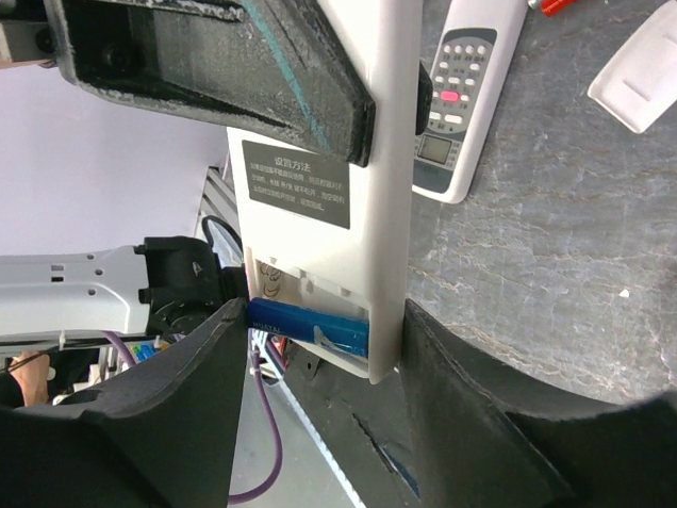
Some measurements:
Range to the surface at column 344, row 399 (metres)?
0.39
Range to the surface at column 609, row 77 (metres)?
0.23
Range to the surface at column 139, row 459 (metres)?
0.06
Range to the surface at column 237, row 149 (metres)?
0.13
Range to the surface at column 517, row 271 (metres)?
0.27
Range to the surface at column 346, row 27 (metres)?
0.09
